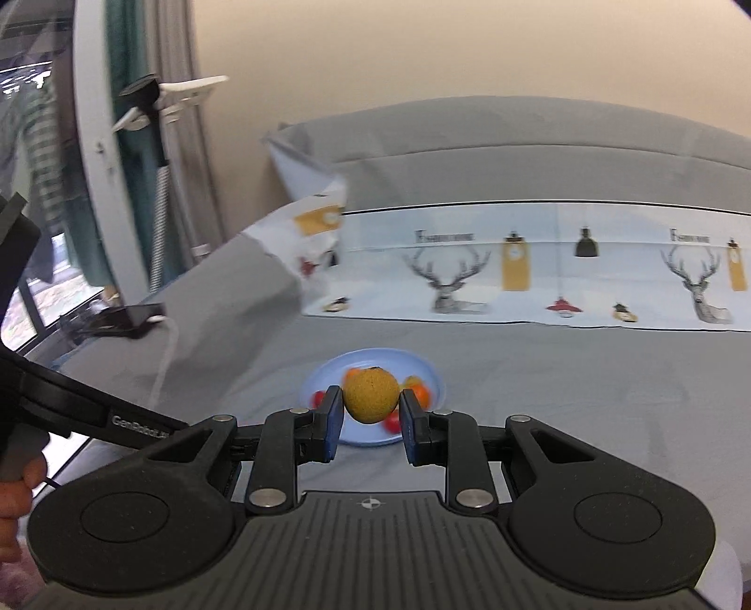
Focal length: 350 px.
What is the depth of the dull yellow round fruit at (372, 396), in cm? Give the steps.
Actual size ≈ 2.0 cm
Opposite edges: (360, 372), (384, 418)
Apparent size = √((384 − 360)² + (418 − 372)²) = 52 px
Depth = focal length × actual size / apparent size = 350 × 2.0 / 52 = 13.5 cm
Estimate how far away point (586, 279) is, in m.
0.66
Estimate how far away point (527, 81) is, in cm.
67.8
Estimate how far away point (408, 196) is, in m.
0.76
